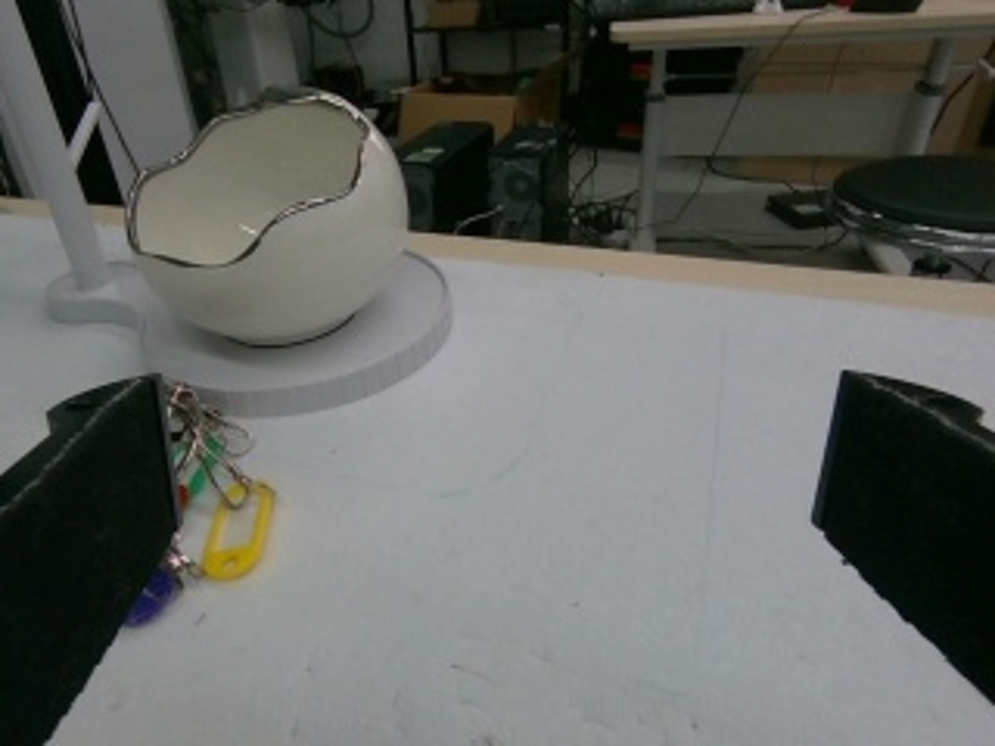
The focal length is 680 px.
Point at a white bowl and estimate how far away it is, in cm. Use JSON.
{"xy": [315, 234], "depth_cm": 28.2}
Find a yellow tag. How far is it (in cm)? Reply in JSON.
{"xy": [228, 561], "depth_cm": 23.5}
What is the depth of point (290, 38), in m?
2.821
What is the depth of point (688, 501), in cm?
24.4
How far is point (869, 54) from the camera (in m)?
1.740
